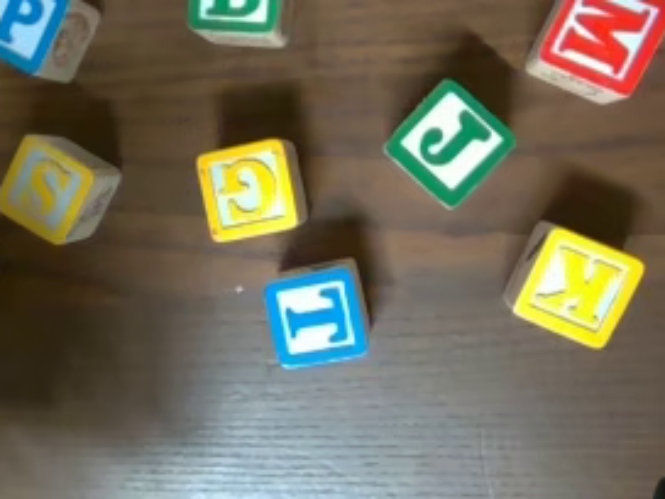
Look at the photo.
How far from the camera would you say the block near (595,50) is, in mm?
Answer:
About 235 millimeters
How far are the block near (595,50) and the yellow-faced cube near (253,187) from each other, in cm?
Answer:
About 11.2 centimeters
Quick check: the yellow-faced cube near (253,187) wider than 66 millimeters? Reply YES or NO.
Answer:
NO
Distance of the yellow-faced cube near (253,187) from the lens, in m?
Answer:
About 0.265 meters
